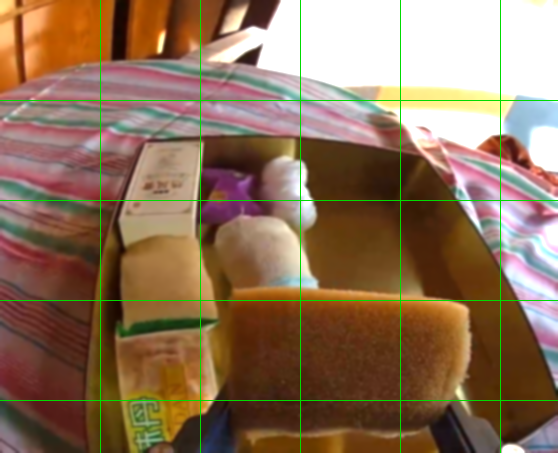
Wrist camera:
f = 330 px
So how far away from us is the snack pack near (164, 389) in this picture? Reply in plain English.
The snack pack near (164, 389) appears at a camera distance of 13.7 cm.
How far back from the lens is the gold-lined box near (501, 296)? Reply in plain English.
The gold-lined box near (501, 296) has a depth from the camera of 21.2 cm.
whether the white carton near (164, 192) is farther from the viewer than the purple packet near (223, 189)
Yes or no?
No.
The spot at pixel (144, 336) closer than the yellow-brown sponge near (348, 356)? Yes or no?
No.
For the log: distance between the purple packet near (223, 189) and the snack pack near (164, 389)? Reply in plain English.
Measured point to point, the purple packet near (223, 189) and the snack pack near (164, 389) are 16.1 cm apart.
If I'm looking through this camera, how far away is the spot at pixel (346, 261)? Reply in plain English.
The distance from the camera to the spot at pixel (346, 261) is 26.6 cm.
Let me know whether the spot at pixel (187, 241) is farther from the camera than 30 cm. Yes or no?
No.
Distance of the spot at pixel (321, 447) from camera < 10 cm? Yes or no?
No.
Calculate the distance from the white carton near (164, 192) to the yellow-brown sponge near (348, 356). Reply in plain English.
From the white carton near (164, 192) to the yellow-brown sponge near (348, 356) it is 17.4 cm.
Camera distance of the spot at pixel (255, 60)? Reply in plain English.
Looking through the camera, the spot at pixel (255, 60) is about 94.7 cm away.
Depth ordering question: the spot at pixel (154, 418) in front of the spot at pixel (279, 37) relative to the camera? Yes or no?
Yes.
